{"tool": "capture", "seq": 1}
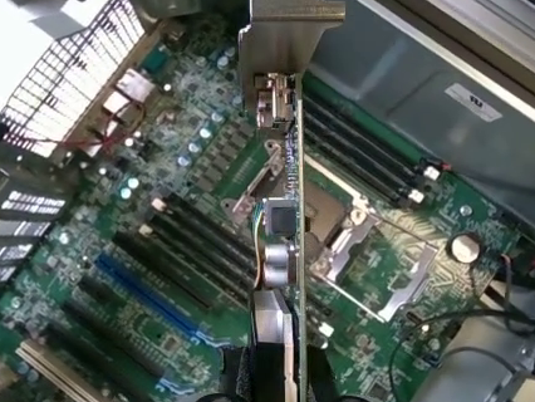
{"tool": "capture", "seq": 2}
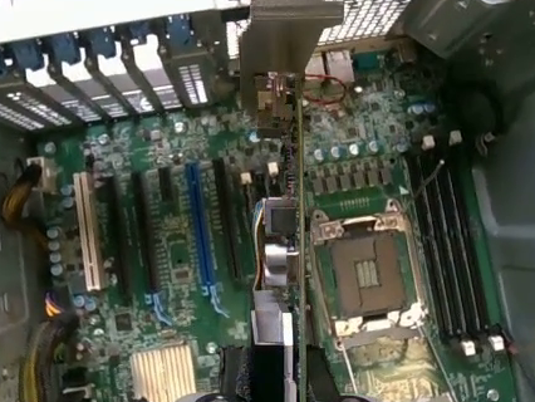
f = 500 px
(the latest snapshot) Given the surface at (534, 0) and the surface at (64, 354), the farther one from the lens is the surface at (64, 354).
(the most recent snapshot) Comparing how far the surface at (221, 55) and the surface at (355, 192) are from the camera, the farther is the surface at (355, 192).
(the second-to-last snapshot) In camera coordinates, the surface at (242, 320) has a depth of 367 millimeters.
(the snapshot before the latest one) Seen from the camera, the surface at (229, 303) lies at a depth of 366 millimeters.
